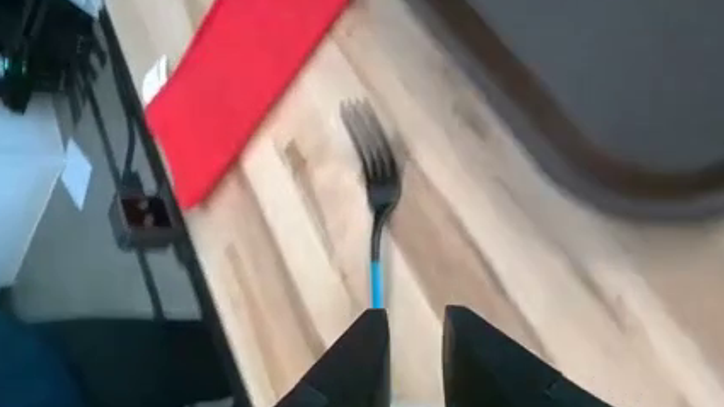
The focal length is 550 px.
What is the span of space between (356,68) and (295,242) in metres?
0.132

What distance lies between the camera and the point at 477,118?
0.309 metres

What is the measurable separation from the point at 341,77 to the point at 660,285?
0.237 meters

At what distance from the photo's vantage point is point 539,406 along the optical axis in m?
0.065

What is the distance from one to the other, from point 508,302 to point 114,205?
356 mm

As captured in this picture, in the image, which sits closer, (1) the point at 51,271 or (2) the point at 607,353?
(2) the point at 607,353

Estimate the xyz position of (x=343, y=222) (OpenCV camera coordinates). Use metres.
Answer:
(-0.013, 0.013, 0.377)

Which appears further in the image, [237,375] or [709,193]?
[237,375]

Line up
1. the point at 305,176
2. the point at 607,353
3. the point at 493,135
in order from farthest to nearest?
the point at 305,176, the point at 493,135, the point at 607,353

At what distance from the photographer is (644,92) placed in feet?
0.807

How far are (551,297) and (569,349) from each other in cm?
2.7

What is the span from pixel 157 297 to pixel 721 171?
7.520ft

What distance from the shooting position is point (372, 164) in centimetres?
34.4

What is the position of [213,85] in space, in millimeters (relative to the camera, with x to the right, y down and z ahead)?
(-124, -97, 467)

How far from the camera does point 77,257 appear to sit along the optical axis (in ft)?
9.366

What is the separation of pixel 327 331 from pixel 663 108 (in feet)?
0.812

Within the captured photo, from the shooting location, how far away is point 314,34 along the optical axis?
1.282 ft

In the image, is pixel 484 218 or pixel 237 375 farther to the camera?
pixel 237 375

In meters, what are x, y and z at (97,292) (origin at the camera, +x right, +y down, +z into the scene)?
(-1.287, 0.433, 2.664)

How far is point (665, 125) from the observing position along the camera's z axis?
0.240 m

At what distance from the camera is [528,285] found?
0.924ft

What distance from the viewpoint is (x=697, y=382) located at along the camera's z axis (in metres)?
0.222

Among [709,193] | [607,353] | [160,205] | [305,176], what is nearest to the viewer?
[709,193]
